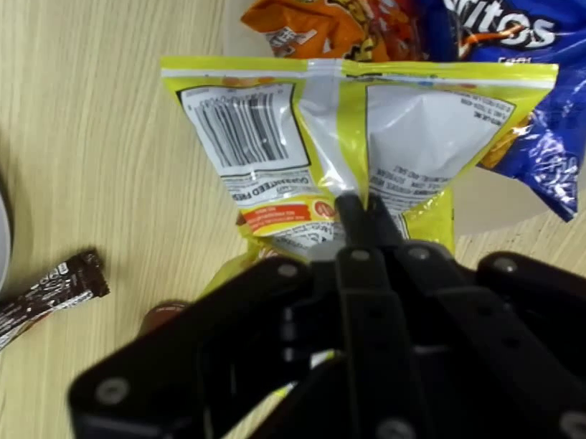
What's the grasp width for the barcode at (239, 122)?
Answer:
2.3 cm
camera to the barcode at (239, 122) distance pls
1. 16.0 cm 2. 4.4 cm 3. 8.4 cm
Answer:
1.
